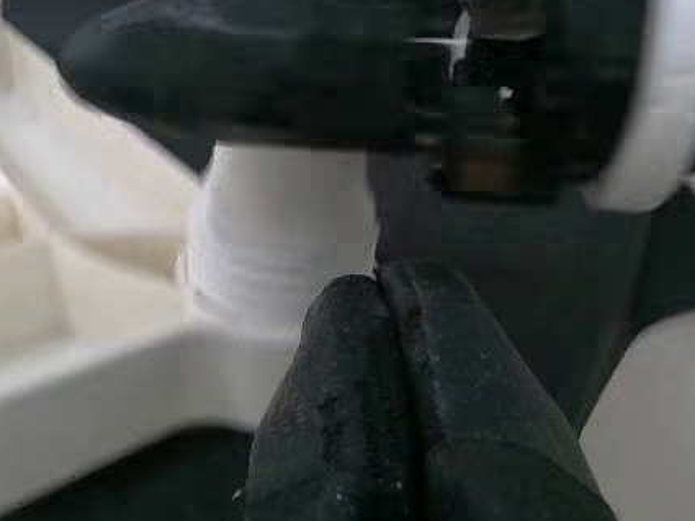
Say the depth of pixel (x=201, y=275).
0.170 m
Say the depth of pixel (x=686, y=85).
0.106 m
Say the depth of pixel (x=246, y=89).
0.117 m
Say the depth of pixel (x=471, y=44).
0.115 m
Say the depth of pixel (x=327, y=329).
0.077 m
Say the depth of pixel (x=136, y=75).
0.115 m
